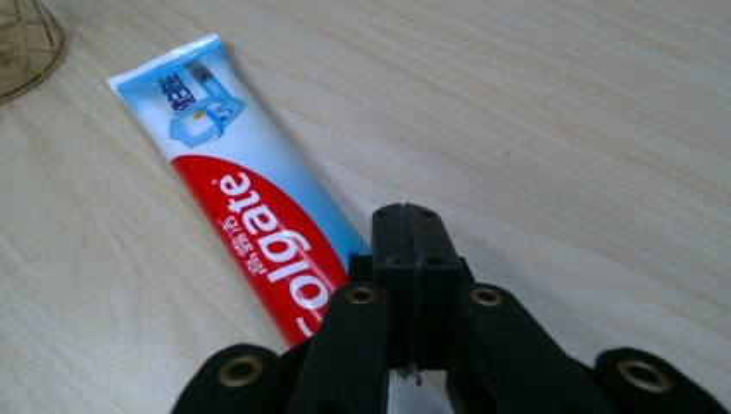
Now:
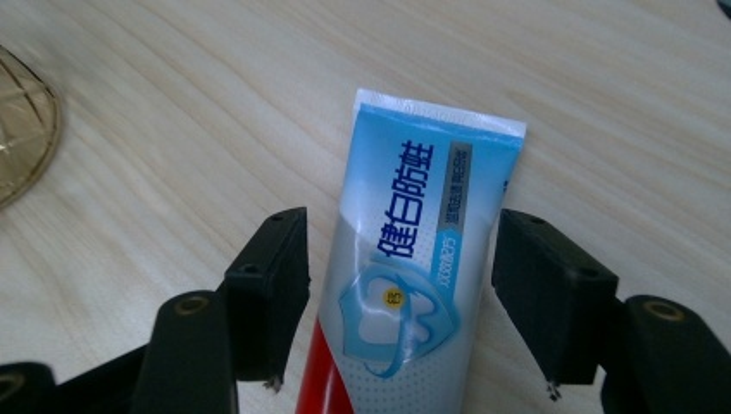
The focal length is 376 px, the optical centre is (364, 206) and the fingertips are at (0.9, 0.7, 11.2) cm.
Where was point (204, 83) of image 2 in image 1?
[169, 26]
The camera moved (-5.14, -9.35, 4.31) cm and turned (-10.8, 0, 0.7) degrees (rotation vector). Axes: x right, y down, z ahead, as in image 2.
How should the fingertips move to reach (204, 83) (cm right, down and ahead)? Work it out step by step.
Match in image 1: (169, 26)
Lens distortion: small
Corrected for the turn = (169, 26) rotated by (10.8, 0, -0.7) degrees = (143, -68)
Shift in y = -68 - 83 = -151 px
Pixels from centre = -68 - 206 = -274 px
Depth = (focal length * move down - pixels from centre * move ahead) / shift = (376 * (-9.35) - (-274) * 4.31) / (-151) = (-3515.6 - (-1180.94)) / (-151) = -2334.66 / (-151) = 15.5 cm
Right of the camera = (x - centre x) * depth / focal length = (204 - 364) * 15.5 / 376 = -6.6 cm
Down from the camera = (y - centre y) * depth / focal length = (83 - 206) * 15.5 / 376 = -5.1 cm
From the fingertips = (right, down, depth) - fingertips = (-6.6, -5.1, 15.5) - (0.9, 0.7, 11.2) = (-7.5, -5.8, 4.3) cm
Between the fingers? no
